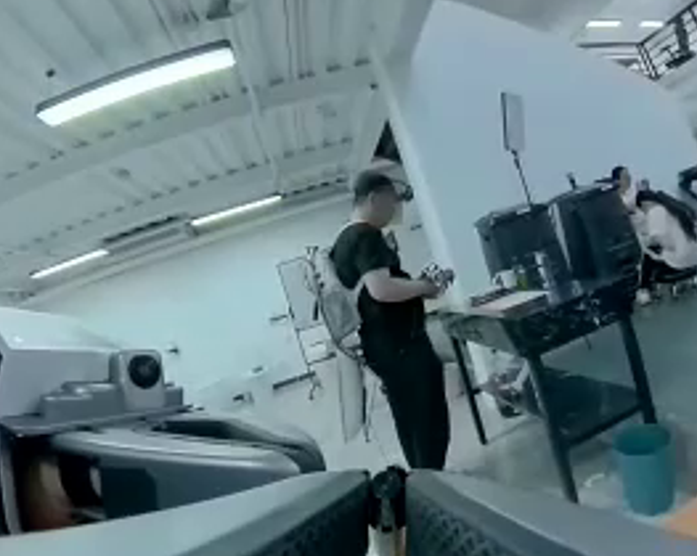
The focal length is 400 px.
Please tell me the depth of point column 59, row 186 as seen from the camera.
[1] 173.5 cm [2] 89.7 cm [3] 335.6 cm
3
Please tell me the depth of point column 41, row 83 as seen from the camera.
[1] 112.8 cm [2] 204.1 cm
2
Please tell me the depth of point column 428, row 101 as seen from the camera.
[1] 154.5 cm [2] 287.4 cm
2
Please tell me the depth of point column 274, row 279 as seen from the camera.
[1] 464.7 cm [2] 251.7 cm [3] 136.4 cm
1
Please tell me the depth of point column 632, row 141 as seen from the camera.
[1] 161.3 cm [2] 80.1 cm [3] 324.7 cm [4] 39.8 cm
3
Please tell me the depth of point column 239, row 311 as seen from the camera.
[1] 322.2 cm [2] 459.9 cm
2
